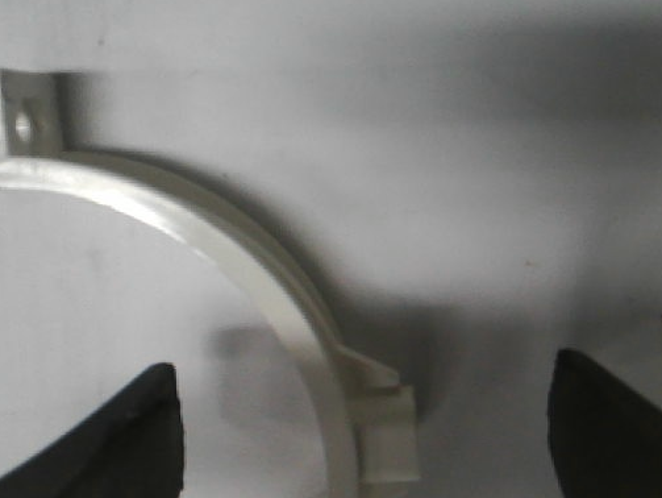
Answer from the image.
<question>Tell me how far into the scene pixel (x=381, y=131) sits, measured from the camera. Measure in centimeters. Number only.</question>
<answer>13.4</answer>
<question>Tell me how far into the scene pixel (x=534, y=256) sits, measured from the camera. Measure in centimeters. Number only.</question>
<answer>13.6</answer>
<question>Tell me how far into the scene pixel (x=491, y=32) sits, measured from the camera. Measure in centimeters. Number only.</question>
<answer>12.9</answer>
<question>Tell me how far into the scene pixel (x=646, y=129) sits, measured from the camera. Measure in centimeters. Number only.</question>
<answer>13.1</answer>
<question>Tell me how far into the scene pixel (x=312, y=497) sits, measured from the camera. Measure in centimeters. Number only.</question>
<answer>14.9</answer>
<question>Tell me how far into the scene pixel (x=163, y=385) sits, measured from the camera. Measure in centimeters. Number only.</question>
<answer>10.5</answer>
